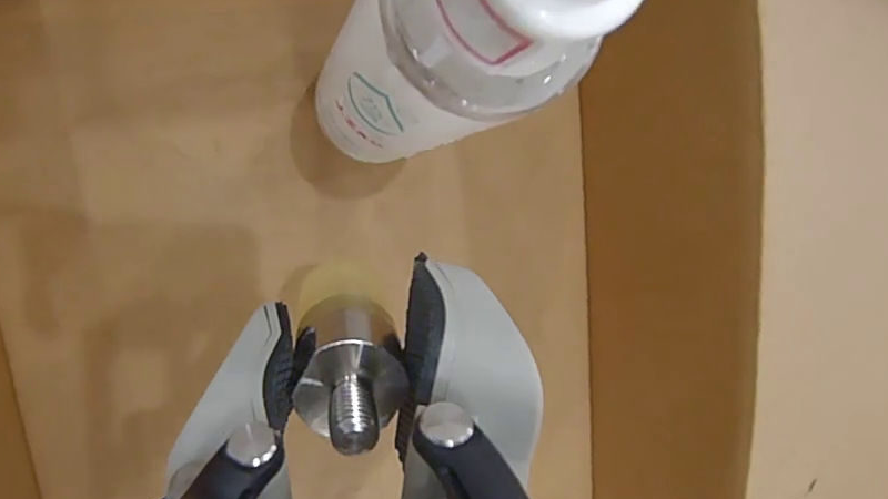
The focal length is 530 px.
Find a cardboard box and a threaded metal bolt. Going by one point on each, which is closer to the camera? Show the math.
Cardboard box: pixel (48, 8), depth ~ 15.3 cm
Threaded metal bolt: pixel (354, 430), depth ~ 10.3 cm
Comparison: 10.3 < 15.3
Answer: threaded metal bolt
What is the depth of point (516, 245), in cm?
19.7
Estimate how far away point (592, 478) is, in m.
0.223
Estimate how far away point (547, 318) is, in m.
0.205
